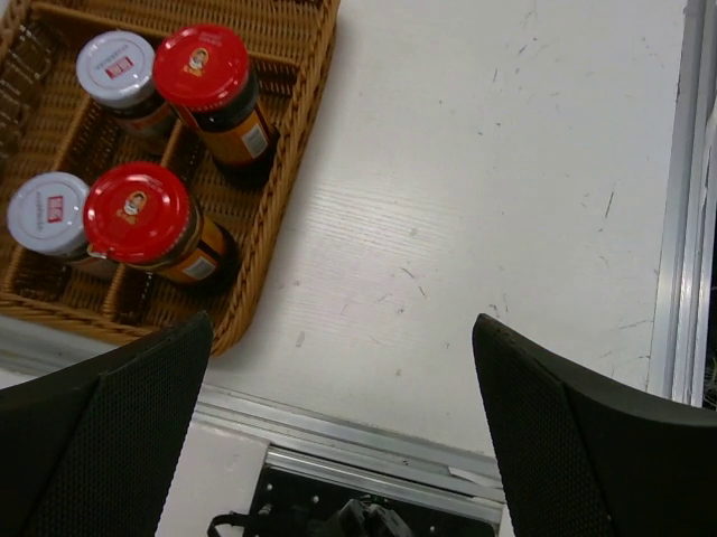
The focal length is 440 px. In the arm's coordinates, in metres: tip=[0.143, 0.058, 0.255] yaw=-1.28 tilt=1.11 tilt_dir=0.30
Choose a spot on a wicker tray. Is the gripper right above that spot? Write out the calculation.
Wicker tray: at (287, 34)
Spot straight below the gripper: (353, 354)
Offset right in the picture ≈ -0.073 m
Offset up in the picture ≈ 0.328 m
Picture right, in the arm's axes = (cos(yaw), sin(yaw)) = (cos(-1.28), sin(-1.28)) = (0.287, -0.958)
Picture up, in the arm's axes = (-sin(yaw), cos(yaw)) = (0.958, 0.287)
Move = offset right × picture right + offset up × picture up = -0.073 × (0.287, -0.958) + 0.328 × (0.958, 0.287) = (0.293, 0.164) m
New position = tip + move = (0.143, 0.058) + (0.293, 0.164) = (0.436, 0.222) m
Length of the move = √(0.293² + 0.164²) = 0.336 m
Lined up (within 0.02 m)? 0.336 ≥ 0.02, so no
